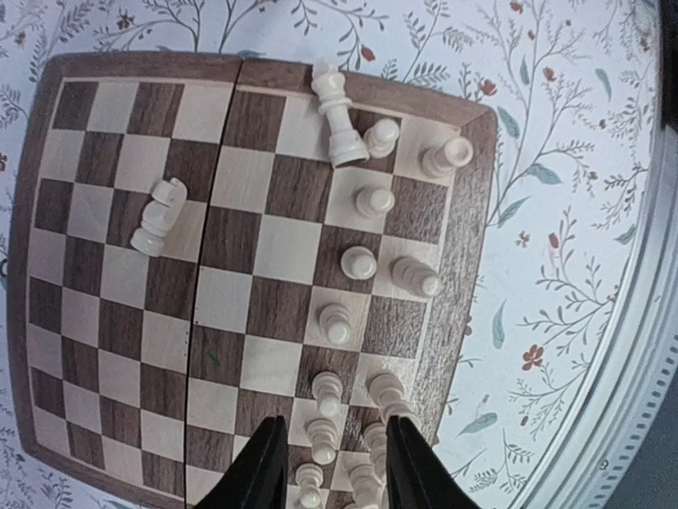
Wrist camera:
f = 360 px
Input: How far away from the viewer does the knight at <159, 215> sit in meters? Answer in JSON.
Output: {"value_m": 0.156}
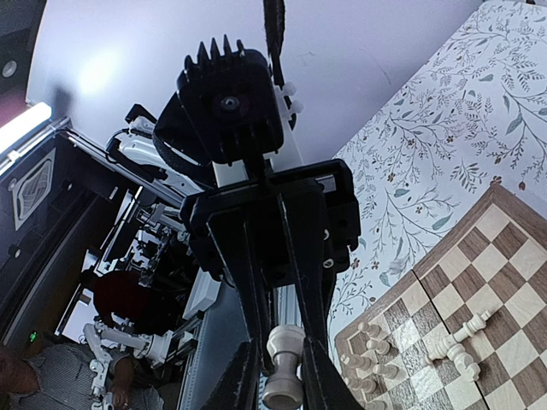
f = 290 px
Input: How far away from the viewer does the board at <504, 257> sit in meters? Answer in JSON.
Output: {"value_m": 0.216}
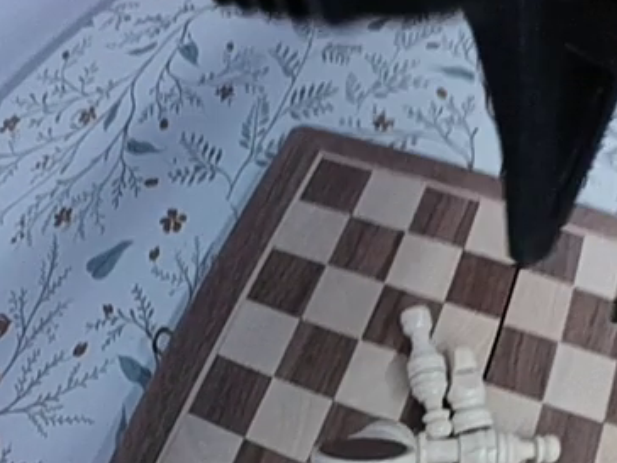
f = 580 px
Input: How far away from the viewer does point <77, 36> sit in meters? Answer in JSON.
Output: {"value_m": 0.465}
